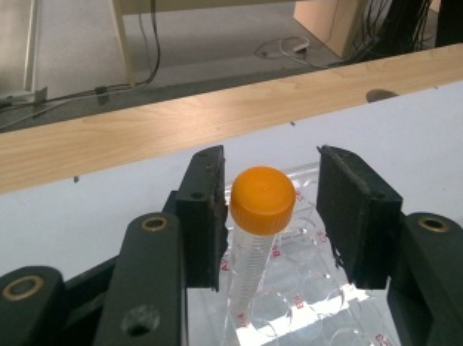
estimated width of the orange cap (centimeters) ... 1.9
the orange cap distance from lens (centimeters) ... 10.2
